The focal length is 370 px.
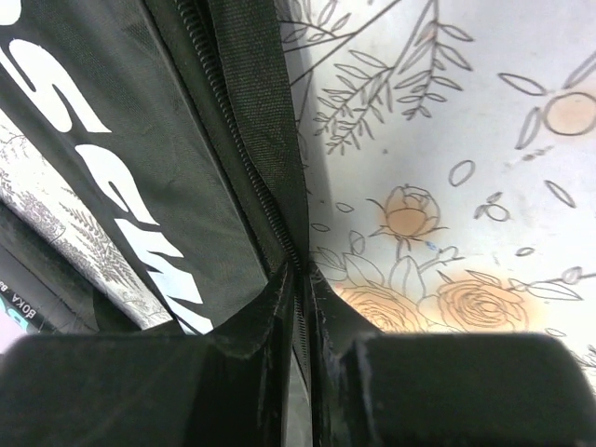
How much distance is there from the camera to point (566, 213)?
0.276 ft

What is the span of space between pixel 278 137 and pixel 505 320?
90 millimetres

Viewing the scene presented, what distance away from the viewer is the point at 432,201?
10.2cm

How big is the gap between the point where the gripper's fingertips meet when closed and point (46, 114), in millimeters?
149

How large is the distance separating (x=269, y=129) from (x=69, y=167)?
0.501ft

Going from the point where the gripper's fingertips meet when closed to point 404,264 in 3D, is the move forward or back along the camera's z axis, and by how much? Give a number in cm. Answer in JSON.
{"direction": "back", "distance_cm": 2.8}

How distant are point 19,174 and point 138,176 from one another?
19.6cm

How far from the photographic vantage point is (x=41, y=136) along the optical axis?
0.197m

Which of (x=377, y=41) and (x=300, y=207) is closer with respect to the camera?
(x=377, y=41)

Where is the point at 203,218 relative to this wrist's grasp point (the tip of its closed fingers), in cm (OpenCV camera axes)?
(-4.1, -2.3, 1.0)

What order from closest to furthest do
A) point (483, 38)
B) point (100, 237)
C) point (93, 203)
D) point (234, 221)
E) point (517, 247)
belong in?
point (483, 38)
point (517, 247)
point (234, 221)
point (93, 203)
point (100, 237)

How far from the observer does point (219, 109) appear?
0.117 metres

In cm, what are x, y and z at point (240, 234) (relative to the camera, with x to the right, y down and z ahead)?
(-2.5, 0.3, 15.1)

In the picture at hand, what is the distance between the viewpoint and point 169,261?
0.682ft

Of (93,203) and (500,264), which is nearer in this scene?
(500,264)

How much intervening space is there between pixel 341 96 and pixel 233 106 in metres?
0.036

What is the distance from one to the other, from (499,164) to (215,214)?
10.7 centimetres

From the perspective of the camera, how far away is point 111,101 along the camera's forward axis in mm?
144

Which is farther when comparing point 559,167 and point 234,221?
point 234,221

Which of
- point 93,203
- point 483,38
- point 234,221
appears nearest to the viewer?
point 483,38

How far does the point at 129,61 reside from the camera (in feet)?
0.405

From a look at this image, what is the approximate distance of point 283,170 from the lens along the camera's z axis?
4.76 inches

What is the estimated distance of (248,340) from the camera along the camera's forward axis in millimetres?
75

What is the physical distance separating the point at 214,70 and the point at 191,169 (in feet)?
0.144

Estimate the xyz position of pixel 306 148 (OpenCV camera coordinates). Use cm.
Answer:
(0.2, -2.5, 11.5)

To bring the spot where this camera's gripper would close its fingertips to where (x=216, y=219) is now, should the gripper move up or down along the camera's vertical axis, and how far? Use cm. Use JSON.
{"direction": "up", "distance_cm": 2.3}

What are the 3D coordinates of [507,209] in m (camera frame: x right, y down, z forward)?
(0.052, -0.004, 0.091)
